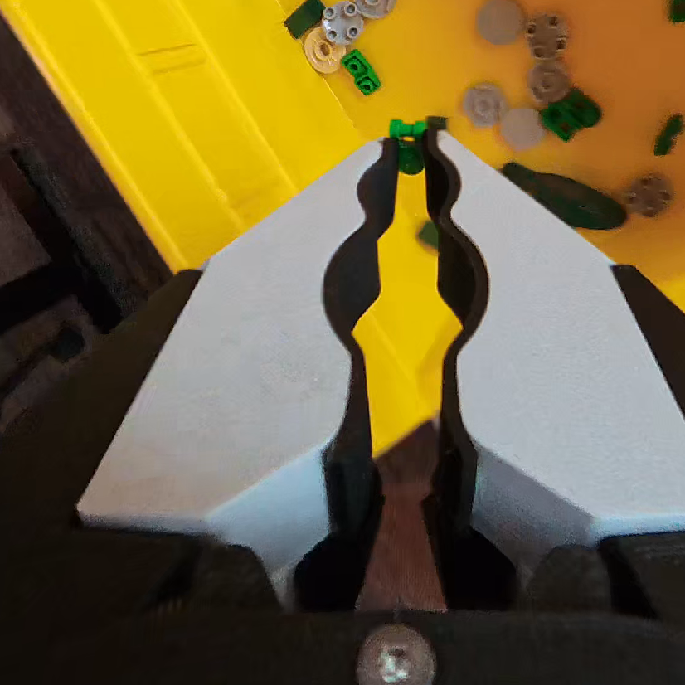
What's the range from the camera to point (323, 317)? 8.9 cm
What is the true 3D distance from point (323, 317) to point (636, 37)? 16.7 cm
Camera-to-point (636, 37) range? 18.9 cm
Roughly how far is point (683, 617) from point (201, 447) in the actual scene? 4.9 cm
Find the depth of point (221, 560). 6.8 cm
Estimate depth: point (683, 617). 6.0 cm
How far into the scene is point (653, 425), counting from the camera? 7.3 cm
